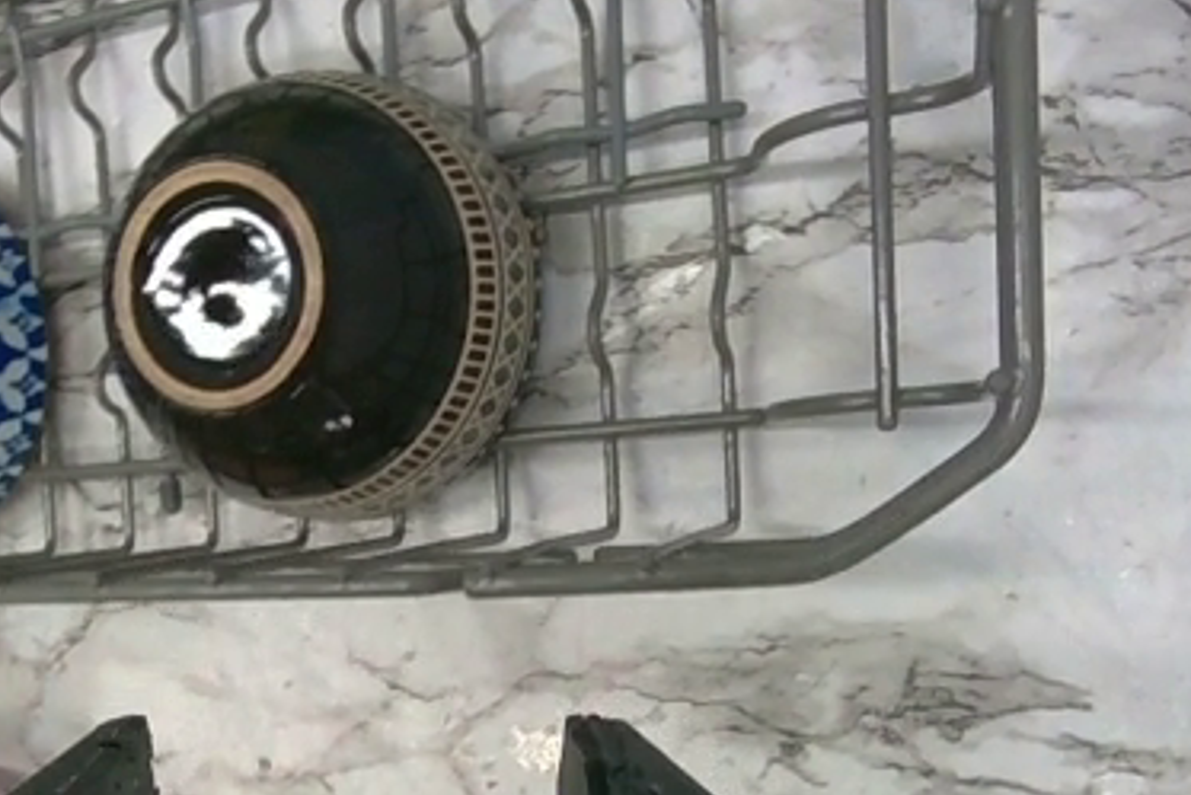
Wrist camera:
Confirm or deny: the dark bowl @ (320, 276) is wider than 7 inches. Nope
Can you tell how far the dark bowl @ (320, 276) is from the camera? Around 26.4 centimeters
